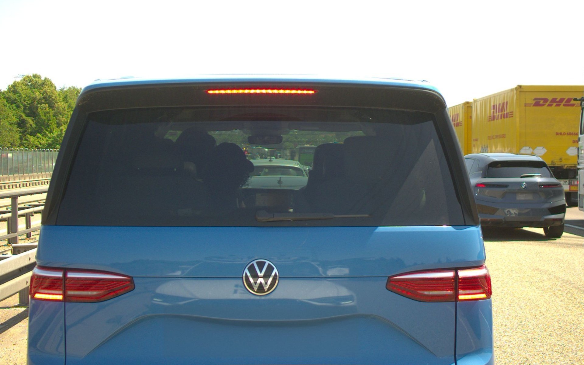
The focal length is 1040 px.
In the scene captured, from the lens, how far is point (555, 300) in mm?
11512

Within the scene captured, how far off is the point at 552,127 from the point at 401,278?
31.8m

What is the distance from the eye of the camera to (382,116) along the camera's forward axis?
3.84 meters

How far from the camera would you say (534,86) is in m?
34.3

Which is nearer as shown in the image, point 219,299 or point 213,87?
point 219,299

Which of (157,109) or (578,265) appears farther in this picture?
(578,265)

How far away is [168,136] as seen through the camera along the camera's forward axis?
381cm

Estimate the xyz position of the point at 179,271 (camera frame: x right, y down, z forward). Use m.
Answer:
(-0.40, 0.33, 3.75)

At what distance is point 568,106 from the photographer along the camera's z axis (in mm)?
34412

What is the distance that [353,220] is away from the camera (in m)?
3.69

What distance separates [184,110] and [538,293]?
9.06 m

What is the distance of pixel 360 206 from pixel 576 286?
971cm

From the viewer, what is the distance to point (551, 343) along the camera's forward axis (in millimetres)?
8944

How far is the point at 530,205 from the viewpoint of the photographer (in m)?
19.8

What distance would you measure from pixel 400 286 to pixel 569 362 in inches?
183

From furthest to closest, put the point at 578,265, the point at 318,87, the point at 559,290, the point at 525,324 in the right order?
the point at 578,265 > the point at 559,290 > the point at 525,324 > the point at 318,87

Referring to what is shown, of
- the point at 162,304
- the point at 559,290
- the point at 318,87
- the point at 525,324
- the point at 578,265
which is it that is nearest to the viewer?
the point at 162,304

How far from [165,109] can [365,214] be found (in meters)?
0.84

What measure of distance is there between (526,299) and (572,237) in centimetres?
967

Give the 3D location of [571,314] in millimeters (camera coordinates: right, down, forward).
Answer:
(2818, 1352, 10449)

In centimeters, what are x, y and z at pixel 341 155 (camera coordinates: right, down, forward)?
(19, -8, 385)

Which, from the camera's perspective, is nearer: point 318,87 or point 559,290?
point 318,87

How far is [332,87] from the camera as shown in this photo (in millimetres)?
4456
